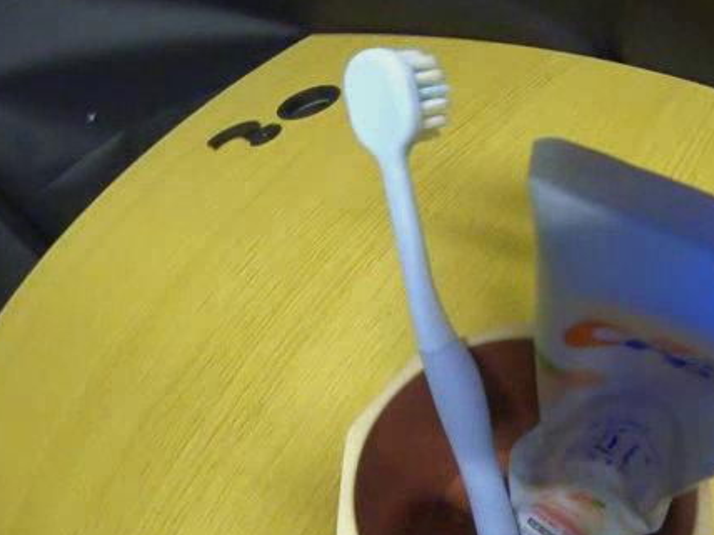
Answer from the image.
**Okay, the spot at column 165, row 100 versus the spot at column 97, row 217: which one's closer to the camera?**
spot at column 97, row 217

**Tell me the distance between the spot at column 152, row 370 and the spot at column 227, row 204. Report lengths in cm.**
14.6

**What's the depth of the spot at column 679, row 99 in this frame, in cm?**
31.6

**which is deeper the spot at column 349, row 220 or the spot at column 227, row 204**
spot at column 227, row 204

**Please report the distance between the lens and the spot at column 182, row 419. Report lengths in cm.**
28.2

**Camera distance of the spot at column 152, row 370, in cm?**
31.4

